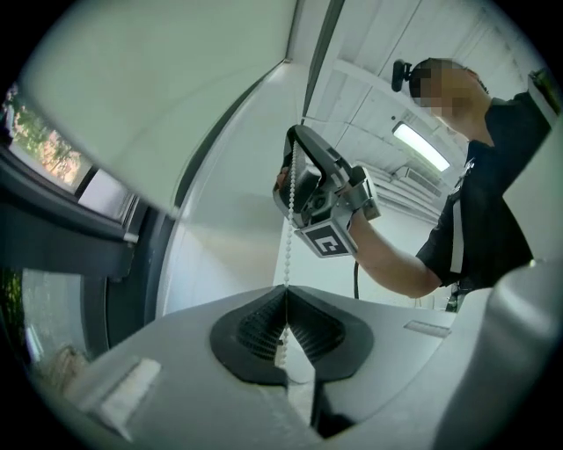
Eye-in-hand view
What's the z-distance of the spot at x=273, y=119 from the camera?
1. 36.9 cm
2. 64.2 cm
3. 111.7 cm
1

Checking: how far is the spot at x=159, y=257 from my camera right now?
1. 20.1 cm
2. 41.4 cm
1

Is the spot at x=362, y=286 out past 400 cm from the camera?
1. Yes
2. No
2

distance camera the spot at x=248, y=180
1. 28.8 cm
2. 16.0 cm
1

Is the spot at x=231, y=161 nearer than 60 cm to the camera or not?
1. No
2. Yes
2

